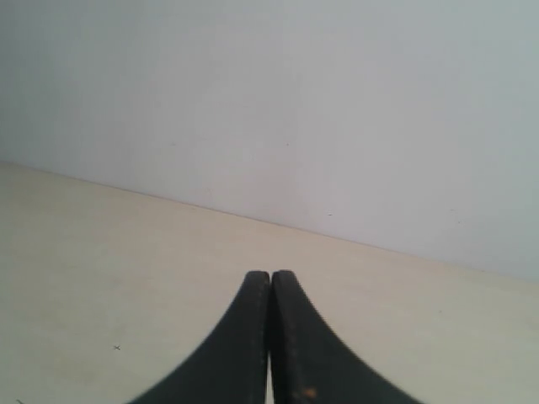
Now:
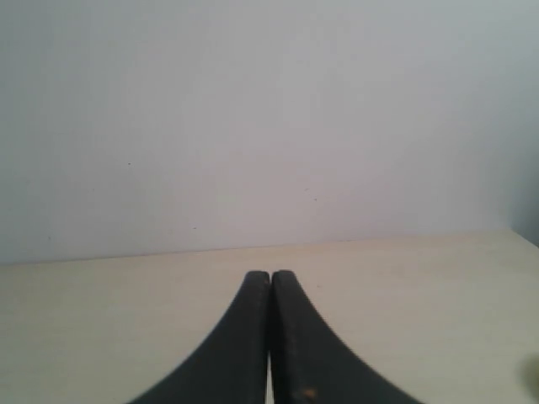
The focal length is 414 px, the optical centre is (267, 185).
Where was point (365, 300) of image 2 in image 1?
[485, 342]
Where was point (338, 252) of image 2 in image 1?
[467, 282]
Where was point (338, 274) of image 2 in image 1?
[462, 305]
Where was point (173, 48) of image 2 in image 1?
[357, 50]
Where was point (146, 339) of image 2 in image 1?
hidden
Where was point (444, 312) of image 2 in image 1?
out of view
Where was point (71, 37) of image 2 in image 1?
[269, 26]
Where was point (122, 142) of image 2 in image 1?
[287, 126]
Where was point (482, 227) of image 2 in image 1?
out of view
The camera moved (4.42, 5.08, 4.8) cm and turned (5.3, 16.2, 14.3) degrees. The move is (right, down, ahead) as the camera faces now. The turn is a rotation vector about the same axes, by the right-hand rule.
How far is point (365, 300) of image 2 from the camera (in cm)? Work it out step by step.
Match in image 1: (485, 342)
Lens distortion: small
Corrected for the turn = (485, 342) rotated by (-5.3, -16.2, -14.3) degrees = (390, 326)
Shift in y = 326 − 300 = 26 px
Pixels from centre = 326 − 185 = 141 px
Depth = (focal length × move down − pixels from centre × move ahead) ÷ shift = (414 × 5.08 − 141 × 4.8) ÷ 26 = (2103.12 − 676.8) ÷ 26 = 1426.32 ÷ 26 = 54.9 cm
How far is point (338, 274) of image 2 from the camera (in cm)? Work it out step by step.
Match in image 1: (462, 305)
Lens distortion: small
Corrected for the turn = (462, 305) rotated by (-5.3, -16.2, -14.3) degrees = (362, 299)
Shift in y = 299 − 274 = 25 px
Pixels from centre = 299 − 185 = 114 px
Depth = (focal length × move down − pixels from centre × move ahead) ÷ shift = (414 × 5.08 − 114 × 4.8) ÷ 25 = (2103.12 − 547.2) ÷ 25 = 1555.92 ÷ 25 = 62.2 cm
